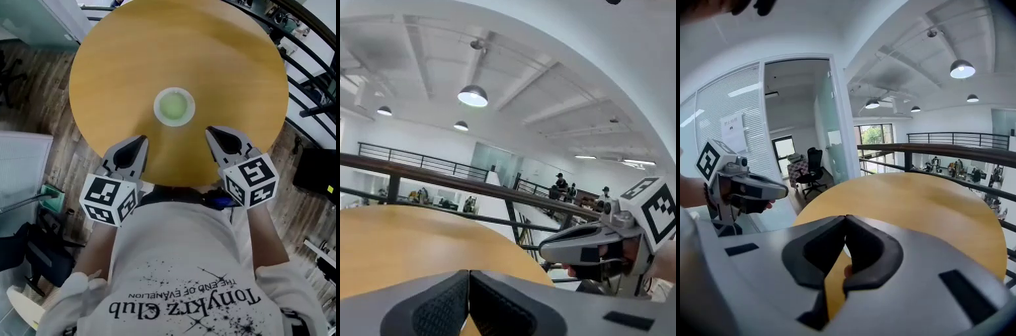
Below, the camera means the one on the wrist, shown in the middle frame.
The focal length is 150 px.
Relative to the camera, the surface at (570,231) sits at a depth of twenty-four centimetres.
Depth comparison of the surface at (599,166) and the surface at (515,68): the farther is the surface at (599,166).
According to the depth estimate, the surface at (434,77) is four hundred twenty-six centimetres from the camera.
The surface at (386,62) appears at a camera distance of three hundred four centimetres.
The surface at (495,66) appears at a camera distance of three hundred seventy-six centimetres.
